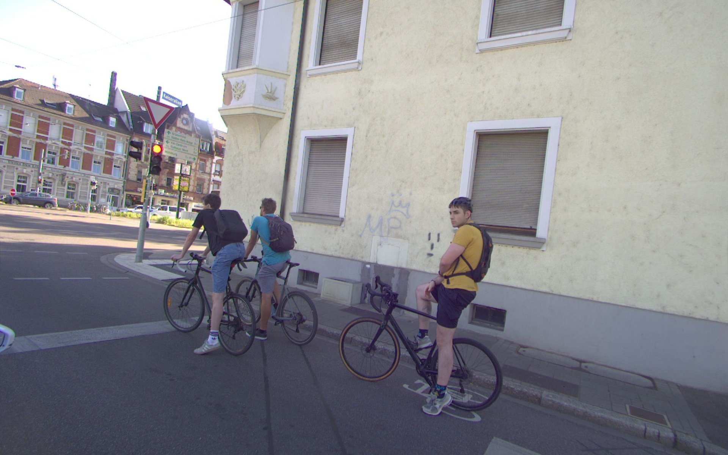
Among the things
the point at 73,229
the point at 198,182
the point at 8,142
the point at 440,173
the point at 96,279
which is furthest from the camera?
the point at 198,182

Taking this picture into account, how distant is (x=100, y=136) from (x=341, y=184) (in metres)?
57.4

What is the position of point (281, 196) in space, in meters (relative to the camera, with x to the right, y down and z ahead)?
(-2.06, -0.96, 9.18)

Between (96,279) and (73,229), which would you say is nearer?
(96,279)

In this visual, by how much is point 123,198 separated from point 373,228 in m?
58.9

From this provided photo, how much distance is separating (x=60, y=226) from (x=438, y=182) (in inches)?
775

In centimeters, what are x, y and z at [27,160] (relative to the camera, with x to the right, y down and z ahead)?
(-4169, -916, 4619)

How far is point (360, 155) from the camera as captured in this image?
26.3 ft

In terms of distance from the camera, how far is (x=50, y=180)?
47.4 meters

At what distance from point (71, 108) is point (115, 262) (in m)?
52.5

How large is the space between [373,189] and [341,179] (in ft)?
3.22

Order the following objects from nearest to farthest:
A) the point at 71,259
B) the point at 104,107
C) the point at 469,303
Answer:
the point at 469,303 → the point at 71,259 → the point at 104,107

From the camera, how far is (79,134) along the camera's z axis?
1944 inches

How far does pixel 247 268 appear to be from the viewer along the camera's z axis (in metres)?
4.44

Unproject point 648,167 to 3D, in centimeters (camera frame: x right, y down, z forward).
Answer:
(412, -99, 544)

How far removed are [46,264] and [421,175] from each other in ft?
27.4

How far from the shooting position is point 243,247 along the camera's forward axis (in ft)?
14.6

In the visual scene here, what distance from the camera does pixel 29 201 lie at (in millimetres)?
37802

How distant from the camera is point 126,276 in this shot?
8.25 m

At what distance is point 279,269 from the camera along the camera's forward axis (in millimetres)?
5028

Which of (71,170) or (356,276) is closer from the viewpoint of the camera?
(356,276)

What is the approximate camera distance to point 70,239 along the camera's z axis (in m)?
13.4
